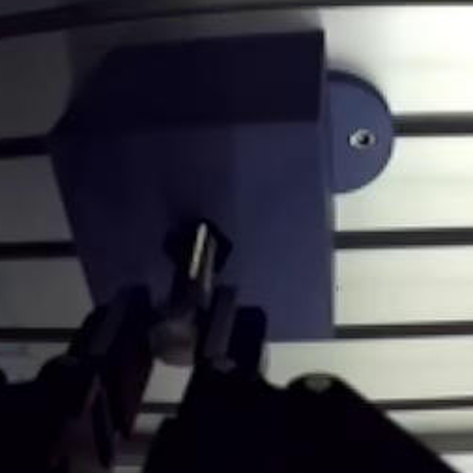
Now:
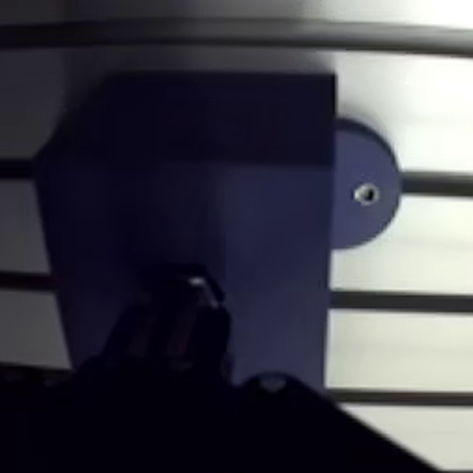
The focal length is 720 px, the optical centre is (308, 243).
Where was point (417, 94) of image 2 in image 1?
[404, 42]
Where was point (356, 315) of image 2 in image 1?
[360, 253]
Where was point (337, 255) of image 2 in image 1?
[338, 198]
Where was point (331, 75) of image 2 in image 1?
[319, 32]
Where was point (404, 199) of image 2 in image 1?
[398, 141]
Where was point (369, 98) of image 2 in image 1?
[357, 49]
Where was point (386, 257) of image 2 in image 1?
[384, 196]
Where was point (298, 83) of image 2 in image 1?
[288, 41]
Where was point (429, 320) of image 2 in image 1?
[434, 254]
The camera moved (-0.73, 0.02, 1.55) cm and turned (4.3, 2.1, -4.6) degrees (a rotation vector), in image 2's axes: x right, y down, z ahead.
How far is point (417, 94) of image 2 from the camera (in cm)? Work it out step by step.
Match in image 1: (404, 42)
Lens distortion: too large to triangulate
Estimated depth ≈ 22.6 cm
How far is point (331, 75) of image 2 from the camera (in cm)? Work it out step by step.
Match in image 1: (319, 32)
Lens distortion: too large to triangulate
Estimated depth ≈ 22.2 cm
